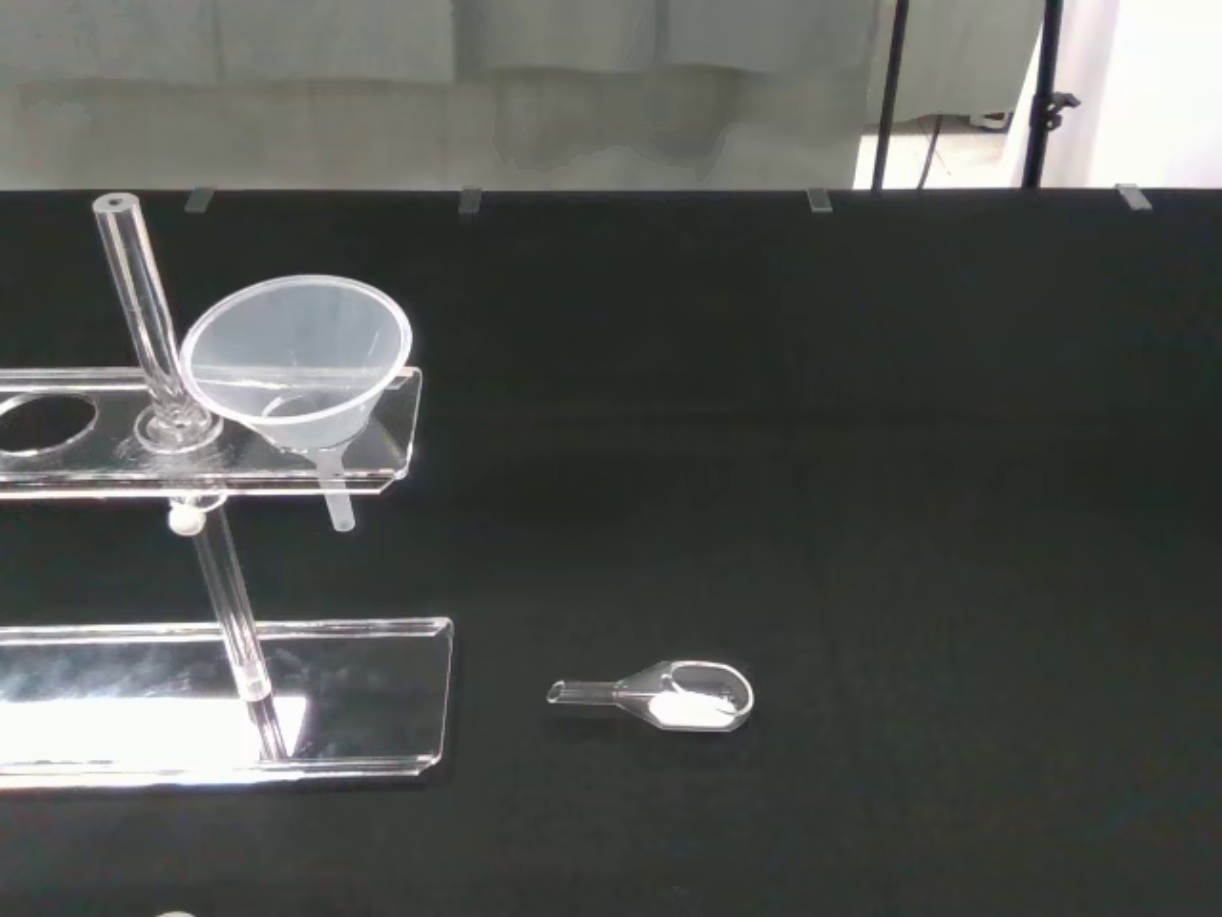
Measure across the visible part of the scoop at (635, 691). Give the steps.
Real span ~ 10.5 cm
Opposite edges: (553, 686), (753, 700)
Span in the image = sqrt((753 - 553)**2 + (700 - 686)**2) = 200 px
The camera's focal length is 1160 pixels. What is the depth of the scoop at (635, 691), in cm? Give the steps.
Depth = focal length * real span / span in the image = 1160 * 10.5 / 200 = 60.9 cm
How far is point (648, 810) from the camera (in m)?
0.57
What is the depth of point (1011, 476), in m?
0.76
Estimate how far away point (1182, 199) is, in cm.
106.3
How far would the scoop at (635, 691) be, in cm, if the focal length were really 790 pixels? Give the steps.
Depth = focal length * real span / span in the image = 790 * 10.5 / 200 = 41.5 cm
